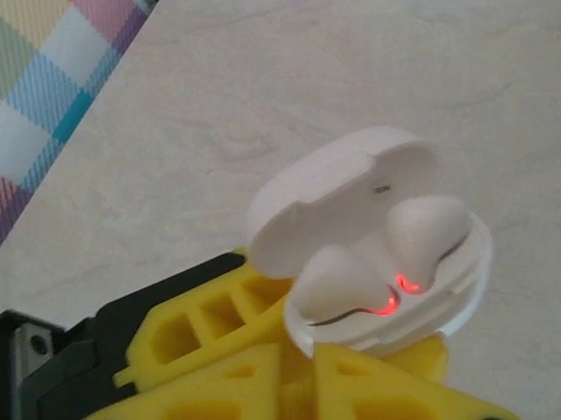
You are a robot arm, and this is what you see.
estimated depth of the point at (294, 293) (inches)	3.8
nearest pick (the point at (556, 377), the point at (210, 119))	point at (556, 377)
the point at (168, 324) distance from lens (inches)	4.4
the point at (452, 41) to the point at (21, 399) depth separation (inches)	15.4
